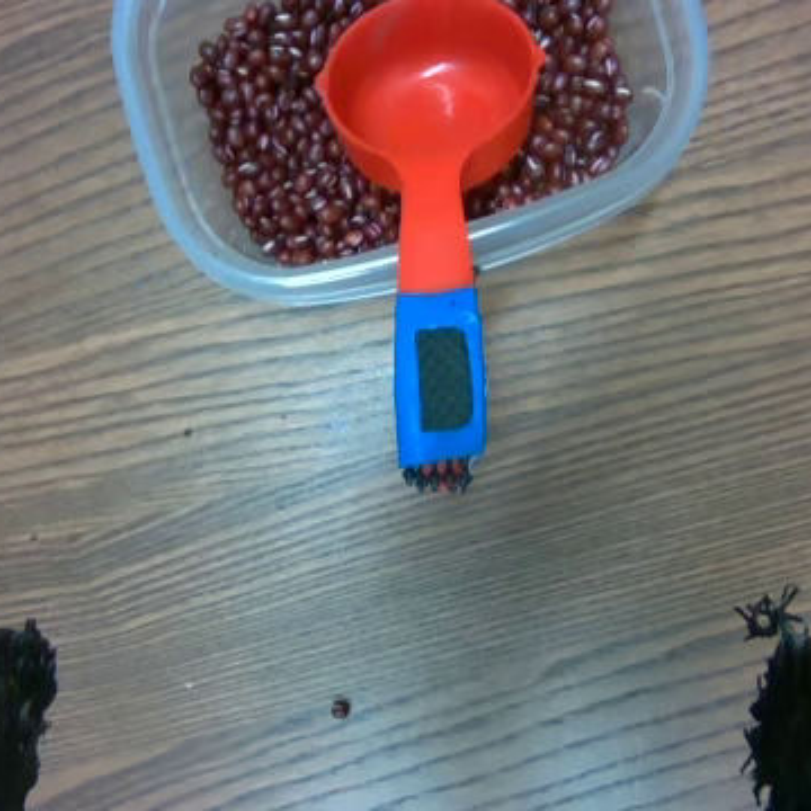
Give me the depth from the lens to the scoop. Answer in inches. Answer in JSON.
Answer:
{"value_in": 9.5}
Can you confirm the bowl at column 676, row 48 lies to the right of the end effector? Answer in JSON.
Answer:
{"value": true}
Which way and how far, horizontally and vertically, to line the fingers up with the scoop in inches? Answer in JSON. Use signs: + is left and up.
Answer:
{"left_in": -0.2, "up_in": 2.8}
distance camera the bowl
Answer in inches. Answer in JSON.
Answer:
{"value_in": 7.9}
